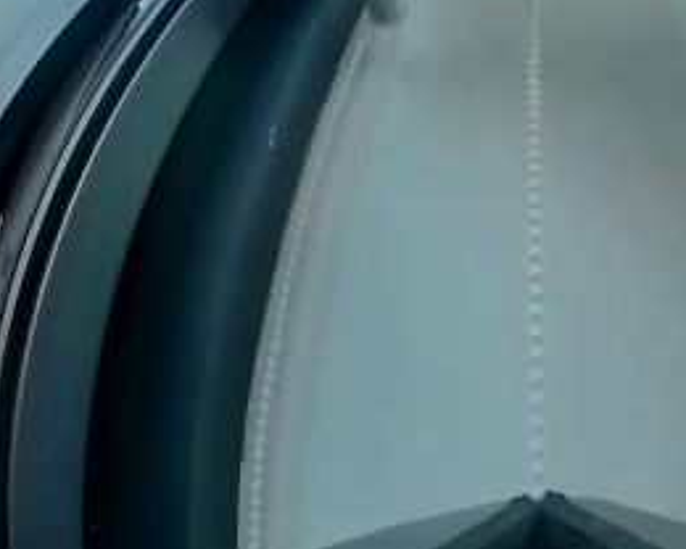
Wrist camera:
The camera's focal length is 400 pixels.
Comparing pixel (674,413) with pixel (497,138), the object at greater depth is pixel (497,138).
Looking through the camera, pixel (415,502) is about 14.7 centimeters away.
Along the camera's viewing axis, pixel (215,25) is 19.3 centimeters out.
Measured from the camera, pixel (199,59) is 18.9 centimeters away.
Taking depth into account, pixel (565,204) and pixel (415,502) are 14.8 centimeters apart.
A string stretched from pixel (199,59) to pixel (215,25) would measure 2.1 centimeters.
